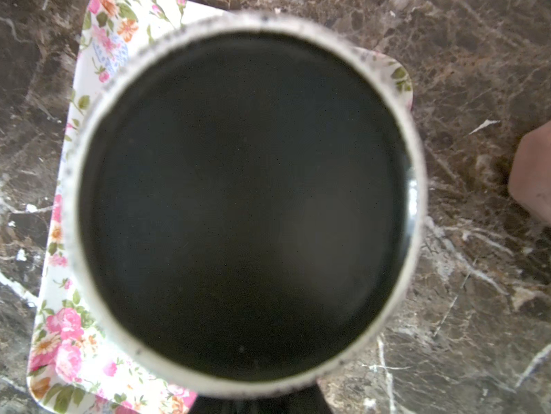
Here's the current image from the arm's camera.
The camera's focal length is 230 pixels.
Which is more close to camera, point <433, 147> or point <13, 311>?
point <433, 147>

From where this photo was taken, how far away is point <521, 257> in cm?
16.5 cm

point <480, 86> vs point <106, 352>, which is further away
point <106, 352>

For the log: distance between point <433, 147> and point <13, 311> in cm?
35.1 cm

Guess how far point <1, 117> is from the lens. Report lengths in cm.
16.7 cm

